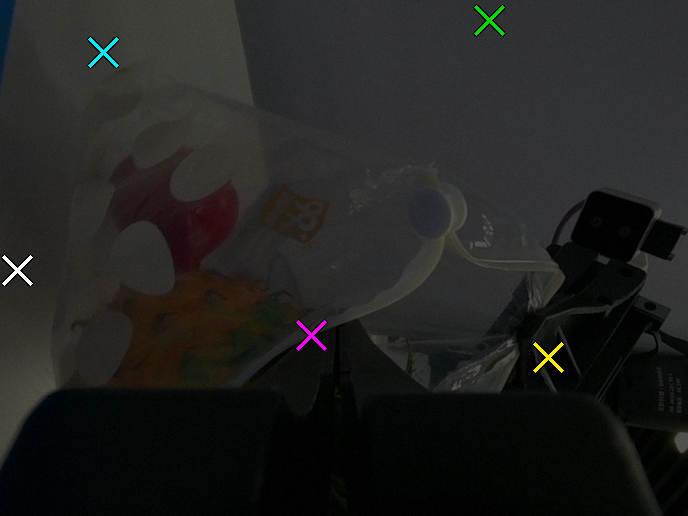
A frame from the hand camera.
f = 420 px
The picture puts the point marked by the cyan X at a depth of 30.7 cm.
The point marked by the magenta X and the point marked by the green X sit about 54.1 cm from each other.
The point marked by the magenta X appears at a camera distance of 11.0 cm.
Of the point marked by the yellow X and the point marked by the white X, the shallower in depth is the point marked by the yellow X.
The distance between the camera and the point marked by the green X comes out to 50.9 cm.
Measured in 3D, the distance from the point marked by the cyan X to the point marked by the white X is 17.0 cm.
